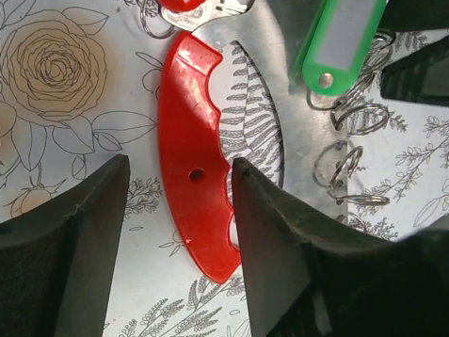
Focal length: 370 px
Q: Is pulling the red curved plastic grip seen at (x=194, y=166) to the right in the photo a way to move it away from the green tag seen at (x=353, y=11)?
A: no
Q: Which way does the green tag seen at (x=353, y=11) slide in the picture if it's pulled toward the red curved plastic grip, right or left?
A: left
Q: Scanning upward from the bottom edge of the image, which of the red curved plastic grip or the green tag seen at (x=353, y=11) do you hit first?
A: the red curved plastic grip
